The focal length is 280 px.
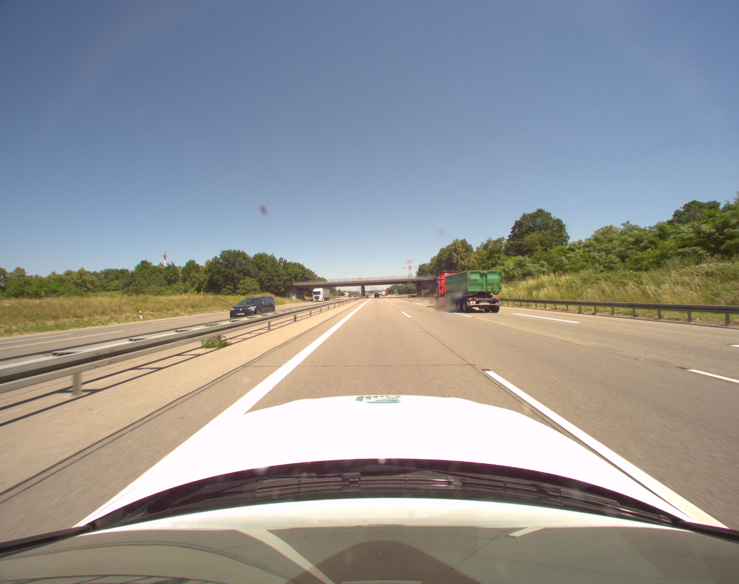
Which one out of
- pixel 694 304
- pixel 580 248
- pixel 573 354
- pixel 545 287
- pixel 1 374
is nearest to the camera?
pixel 1 374

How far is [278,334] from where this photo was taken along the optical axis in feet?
35.7

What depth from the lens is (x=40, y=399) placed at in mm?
4266

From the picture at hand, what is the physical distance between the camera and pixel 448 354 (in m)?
6.78

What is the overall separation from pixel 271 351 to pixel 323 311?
58.8 ft

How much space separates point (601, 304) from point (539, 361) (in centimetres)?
1586

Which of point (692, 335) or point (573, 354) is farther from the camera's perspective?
point (692, 335)

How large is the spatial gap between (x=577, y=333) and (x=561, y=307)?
14.0 metres

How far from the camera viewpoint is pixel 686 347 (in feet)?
23.5

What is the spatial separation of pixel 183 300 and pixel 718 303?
2032 inches

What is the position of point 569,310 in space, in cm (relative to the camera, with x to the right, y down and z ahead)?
(1463, 145, 2072)

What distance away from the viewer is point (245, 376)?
5165 mm

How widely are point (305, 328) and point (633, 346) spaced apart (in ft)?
37.5

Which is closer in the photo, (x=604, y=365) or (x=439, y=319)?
(x=604, y=365)

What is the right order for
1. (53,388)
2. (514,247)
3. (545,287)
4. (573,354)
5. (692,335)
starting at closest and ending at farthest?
(53,388)
(573,354)
(692,335)
(545,287)
(514,247)

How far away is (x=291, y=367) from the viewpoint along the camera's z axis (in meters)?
5.80

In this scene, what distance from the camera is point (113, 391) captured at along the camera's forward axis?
15.0 feet

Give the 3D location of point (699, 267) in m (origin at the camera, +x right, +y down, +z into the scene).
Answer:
(18.93, -1.29, 16.14)

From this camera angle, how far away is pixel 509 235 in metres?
74.2

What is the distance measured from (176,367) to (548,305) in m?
26.7

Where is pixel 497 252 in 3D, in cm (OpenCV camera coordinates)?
(3277, -1007, 7384)

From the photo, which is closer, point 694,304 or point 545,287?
point 694,304

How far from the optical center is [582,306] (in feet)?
63.1
